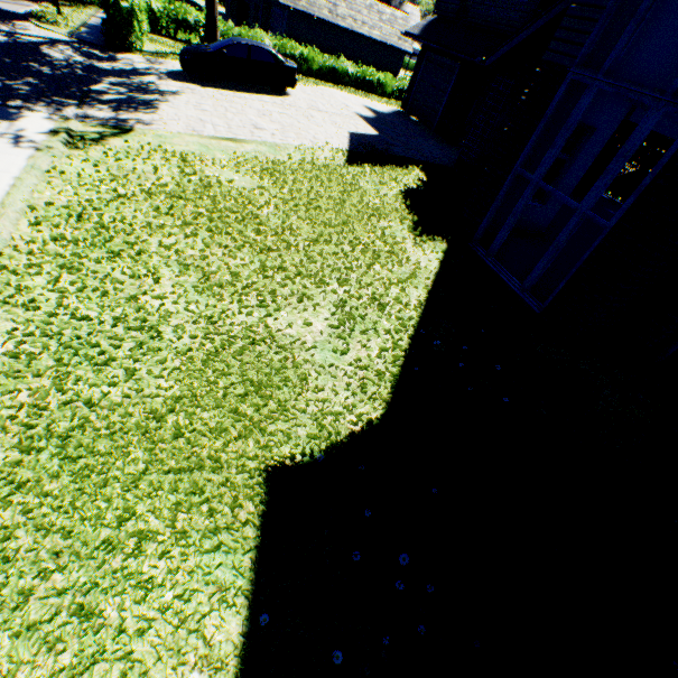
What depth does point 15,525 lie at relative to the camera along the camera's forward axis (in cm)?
318

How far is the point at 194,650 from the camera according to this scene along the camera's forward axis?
2875 mm

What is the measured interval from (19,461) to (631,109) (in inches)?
528

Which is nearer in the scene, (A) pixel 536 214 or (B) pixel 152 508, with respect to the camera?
(B) pixel 152 508

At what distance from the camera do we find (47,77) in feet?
36.7

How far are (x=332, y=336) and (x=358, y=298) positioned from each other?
114 centimetres

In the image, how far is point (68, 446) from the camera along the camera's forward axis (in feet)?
12.4

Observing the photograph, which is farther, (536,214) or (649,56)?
(536,214)

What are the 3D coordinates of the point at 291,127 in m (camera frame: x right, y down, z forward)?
(-1.69, -7.70, 12.92)

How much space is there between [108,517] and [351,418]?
2.71m

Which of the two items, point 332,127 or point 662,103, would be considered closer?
point 662,103

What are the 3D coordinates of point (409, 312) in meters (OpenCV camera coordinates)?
(1.28, -0.49, 6.43)

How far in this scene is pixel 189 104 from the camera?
12.5 m

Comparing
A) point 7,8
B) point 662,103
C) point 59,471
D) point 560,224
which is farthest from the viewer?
point 7,8

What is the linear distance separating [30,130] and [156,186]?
3.41 meters

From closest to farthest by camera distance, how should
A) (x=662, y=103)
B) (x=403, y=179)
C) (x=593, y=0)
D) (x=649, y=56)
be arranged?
(x=662, y=103) → (x=593, y=0) → (x=649, y=56) → (x=403, y=179)

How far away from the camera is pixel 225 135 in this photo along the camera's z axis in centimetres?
1101

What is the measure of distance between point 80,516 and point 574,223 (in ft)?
26.3

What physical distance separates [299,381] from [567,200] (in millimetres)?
5744

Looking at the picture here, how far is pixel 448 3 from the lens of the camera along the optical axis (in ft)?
57.6

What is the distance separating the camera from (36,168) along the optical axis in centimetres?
726

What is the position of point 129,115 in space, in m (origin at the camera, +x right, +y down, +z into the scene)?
(-6.19, -6.61, 10.61)

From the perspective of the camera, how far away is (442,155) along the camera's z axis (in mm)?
15077
